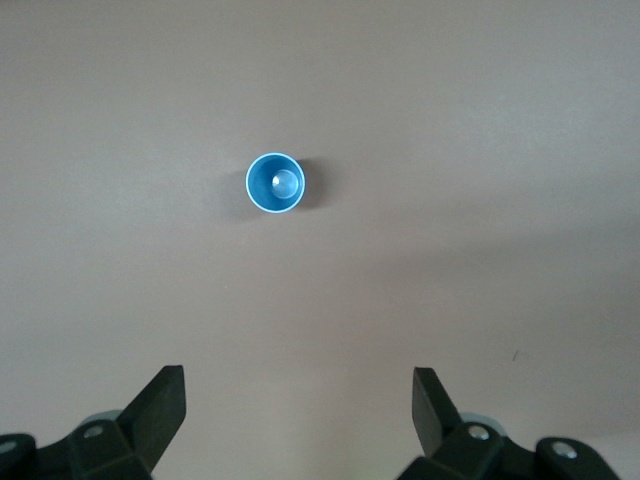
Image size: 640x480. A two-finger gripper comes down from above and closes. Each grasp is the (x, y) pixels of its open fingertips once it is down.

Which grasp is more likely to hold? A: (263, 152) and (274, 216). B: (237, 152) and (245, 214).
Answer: A

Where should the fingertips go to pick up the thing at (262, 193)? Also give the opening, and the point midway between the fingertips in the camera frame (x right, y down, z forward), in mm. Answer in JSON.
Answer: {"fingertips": [[270, 214], [273, 150]], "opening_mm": 90, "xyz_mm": [-73, -88, 555]}

